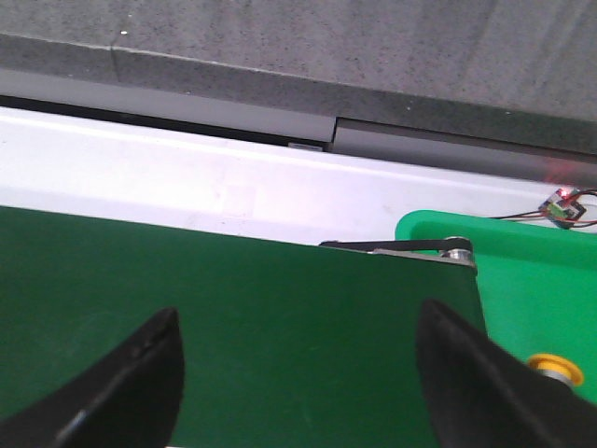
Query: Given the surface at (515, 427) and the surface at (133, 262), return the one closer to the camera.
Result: The surface at (515, 427)
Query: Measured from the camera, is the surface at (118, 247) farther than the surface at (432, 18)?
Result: No
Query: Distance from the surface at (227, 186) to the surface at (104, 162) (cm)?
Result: 12.2 centimeters
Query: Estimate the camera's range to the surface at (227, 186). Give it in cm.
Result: 45.6 centimeters
